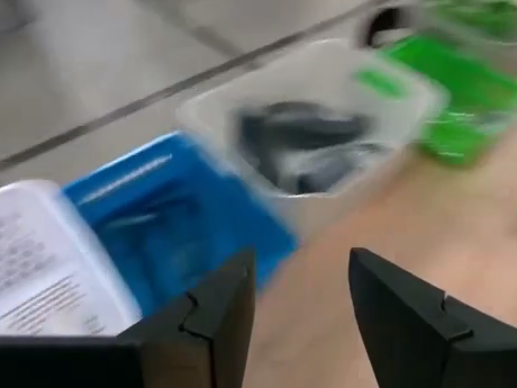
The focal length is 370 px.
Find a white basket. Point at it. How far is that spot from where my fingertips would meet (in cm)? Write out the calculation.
Where the fingertips would meet: at (304, 269), depth ≈ 11.0 cm
White basket: at (309, 77), depth ≈ 38.4 cm
Ahead = object depth - fingertip depth = 38.4 - 11.0 = 27.4 cm
Right of the fingertips ≈ 3.1 cm
Down from the fingertips ≈ -15.5 cm
Total distance = √(ahead² + right² + down²) = √(27.4² + 3.1² + (-15.5)²) = 31.6 cm
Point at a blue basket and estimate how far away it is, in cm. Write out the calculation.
Pixel: (172, 213)
Edges: (117, 266), (243, 184)
Apparent size = √((243 - 117)² + (266 - 184)²) = 150 px
True size ≈ 12.1 cm
Distance = focal length · true size / apparent size = 370 · 12.1 / 150 = 29.8 cm
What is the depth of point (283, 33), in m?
2.390
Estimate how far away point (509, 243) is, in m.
0.316
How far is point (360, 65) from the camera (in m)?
0.369
